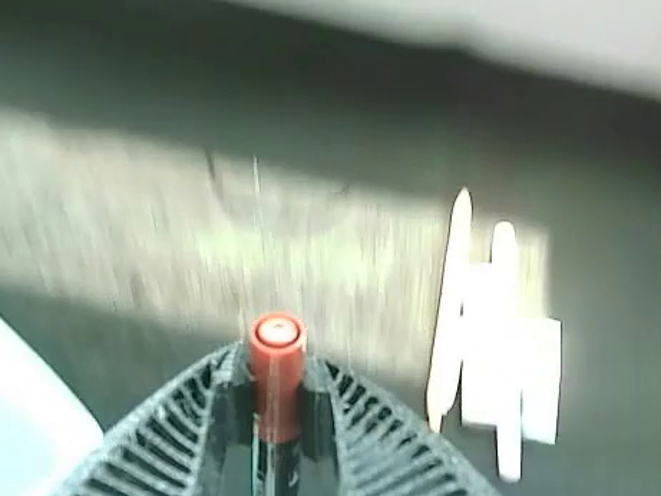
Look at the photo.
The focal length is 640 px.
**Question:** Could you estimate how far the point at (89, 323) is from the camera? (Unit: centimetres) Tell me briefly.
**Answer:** In this image, the depth of the point at (89, 323) is roughly 34.0 cm.

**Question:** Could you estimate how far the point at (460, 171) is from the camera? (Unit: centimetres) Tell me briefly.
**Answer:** In this image, the depth of the point at (460, 171) is roughly 41.4 cm.

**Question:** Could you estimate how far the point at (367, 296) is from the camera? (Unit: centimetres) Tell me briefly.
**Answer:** In this image, the depth of the point at (367, 296) is roughly 37.0 cm.

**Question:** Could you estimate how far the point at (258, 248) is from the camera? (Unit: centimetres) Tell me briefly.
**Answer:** In this image, the depth of the point at (258, 248) is roughly 37.1 cm.

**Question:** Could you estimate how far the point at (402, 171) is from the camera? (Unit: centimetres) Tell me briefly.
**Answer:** In this image, the depth of the point at (402, 171) is roughly 40.7 cm.

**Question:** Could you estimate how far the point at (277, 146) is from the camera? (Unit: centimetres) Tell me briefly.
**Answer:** In this image, the depth of the point at (277, 146) is roughly 40.0 cm.

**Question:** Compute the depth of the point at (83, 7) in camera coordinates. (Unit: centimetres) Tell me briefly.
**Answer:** The distance from the camera to the point at (83, 7) is 42.1 cm.

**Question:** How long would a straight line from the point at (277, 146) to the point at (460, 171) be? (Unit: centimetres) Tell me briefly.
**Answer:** Measured point to point, the point at (277, 146) and the point at (460, 171) are 11.7 cm apart.

